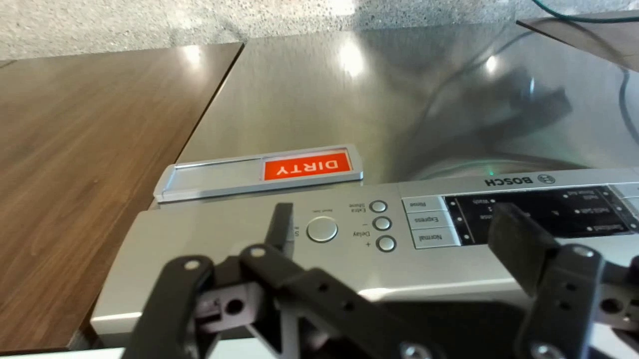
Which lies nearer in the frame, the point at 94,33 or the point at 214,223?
the point at 214,223

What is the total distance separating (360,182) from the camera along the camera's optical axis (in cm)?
30.6

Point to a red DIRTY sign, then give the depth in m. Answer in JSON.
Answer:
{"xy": [307, 166], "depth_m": 0.325}

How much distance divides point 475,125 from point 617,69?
0.998ft

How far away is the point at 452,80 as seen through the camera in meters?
0.495

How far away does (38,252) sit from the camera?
28.6 cm

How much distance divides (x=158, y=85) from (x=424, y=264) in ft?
1.734

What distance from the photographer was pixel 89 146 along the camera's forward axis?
431 mm

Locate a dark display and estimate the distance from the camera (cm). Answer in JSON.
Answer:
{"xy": [574, 212], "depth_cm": 24.7}

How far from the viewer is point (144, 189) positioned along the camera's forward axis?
34.9cm

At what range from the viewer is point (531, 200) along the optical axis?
0.258 m

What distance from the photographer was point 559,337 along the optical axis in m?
0.072

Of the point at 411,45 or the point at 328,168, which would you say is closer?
the point at 328,168

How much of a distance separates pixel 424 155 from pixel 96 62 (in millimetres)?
709

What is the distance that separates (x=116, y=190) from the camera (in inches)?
13.88

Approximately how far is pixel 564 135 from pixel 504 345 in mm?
339

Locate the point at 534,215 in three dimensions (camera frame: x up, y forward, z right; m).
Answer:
(-0.023, 0.247, 0.144)

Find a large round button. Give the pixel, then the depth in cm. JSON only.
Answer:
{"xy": [322, 230], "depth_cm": 25.0}

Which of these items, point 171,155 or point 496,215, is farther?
point 171,155

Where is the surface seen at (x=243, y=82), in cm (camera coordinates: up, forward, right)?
(14.5, 54.1, -11.4)
